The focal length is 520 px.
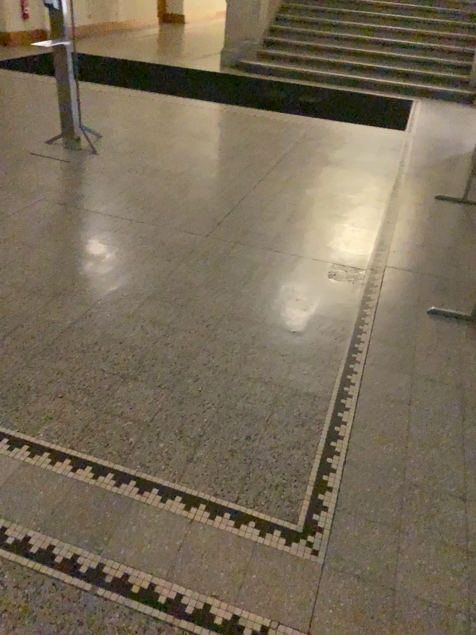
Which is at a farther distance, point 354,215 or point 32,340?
point 354,215

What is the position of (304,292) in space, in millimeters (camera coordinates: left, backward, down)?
(-362, -2795, -95)

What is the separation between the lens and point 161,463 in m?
1.76

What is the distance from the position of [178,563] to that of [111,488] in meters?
0.33

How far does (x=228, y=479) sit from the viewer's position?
1726mm

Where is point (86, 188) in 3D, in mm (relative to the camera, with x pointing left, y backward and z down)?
(1087, -3797, -883)

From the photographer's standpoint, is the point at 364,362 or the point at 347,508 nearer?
the point at 347,508

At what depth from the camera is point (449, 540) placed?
1.60 metres

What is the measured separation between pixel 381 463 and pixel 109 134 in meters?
4.21

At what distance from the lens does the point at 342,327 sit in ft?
8.36

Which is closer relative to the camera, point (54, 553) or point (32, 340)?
point (54, 553)

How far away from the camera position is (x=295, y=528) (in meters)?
1.59

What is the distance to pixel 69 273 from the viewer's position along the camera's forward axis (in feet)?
9.13

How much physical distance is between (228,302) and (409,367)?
3.03 ft

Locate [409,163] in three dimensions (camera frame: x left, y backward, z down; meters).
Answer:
(-1.61, -4.92, -1.38)

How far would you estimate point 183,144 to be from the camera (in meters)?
4.94

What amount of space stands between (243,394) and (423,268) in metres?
1.64

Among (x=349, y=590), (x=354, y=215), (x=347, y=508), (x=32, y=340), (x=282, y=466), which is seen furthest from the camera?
(x=354, y=215)

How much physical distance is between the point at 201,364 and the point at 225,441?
45 centimetres

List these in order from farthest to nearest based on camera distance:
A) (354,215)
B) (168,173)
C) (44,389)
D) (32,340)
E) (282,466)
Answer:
(168,173) > (354,215) > (32,340) > (44,389) > (282,466)

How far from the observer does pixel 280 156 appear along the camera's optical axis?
486 centimetres

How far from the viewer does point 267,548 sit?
152 cm

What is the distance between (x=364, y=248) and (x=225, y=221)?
0.93 m
